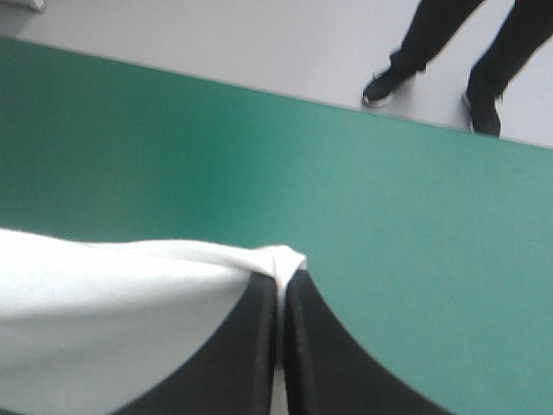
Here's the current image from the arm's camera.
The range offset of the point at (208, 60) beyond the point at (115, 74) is 3.6 feet.
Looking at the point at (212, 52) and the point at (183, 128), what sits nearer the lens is the point at (183, 128).
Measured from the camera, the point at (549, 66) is 5.7 feet away.
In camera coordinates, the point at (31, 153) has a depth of 2.1 feet.
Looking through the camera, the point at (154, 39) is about 6.2 feet away.
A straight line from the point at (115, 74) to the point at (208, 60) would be 3.7 feet long.
